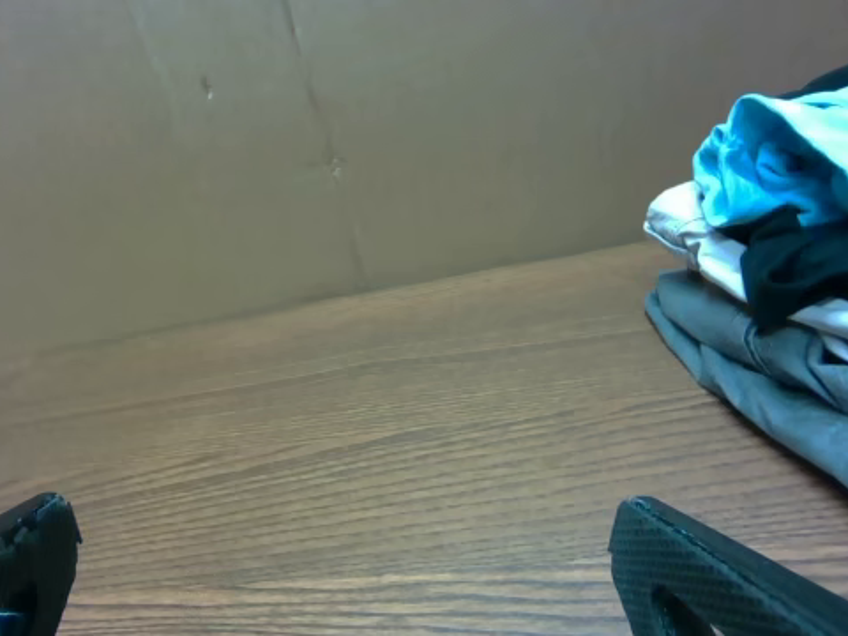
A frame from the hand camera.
Is the black garment at x=840, y=258 on the left or right of the gripper as seen in the photo? Answer: Right.
Project the fingertip-to-black garment at x=840, y=258 vector onto the approach axis: how long is it? Answer: 7.8 inches.
